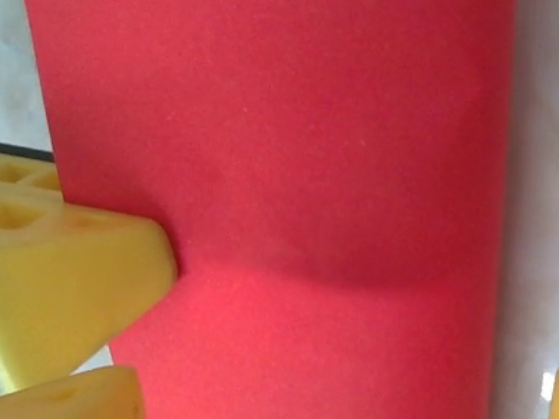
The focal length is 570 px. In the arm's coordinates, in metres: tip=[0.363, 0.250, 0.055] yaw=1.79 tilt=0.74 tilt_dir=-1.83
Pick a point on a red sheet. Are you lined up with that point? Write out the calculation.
Red sheet: at (273, 13)
Where the gripper would land if it went straight down: (420, 347)
Error right in the picture ~ -0.018 m
Error up in the picture ~ 0.063 m
Picture right, in the arm's axes = (cos(yaw), sin(yaw)) = (cos(1.79), sin(1.79)) = (-0.217, 0.976)
Picture up, in the arm's axes = (-sin(yaw), cos(yaw)) = (-0.976, -0.217)
Move = error right * picture right + error up * picture up = -0.018 * (-0.217, 0.976) + 0.063 * (-0.976, -0.217) = (-0.058, -0.031) m
Target = tip + move = (0.363, 0.250) + (-0.058, -0.031) = (0.305, 0.219) m
Length of the move = sqrt((-0.058)**2 + (-0.031)**2) = 0.066 m
Lined up (within 0.02 m)? 0.066 >= 0.02, so no
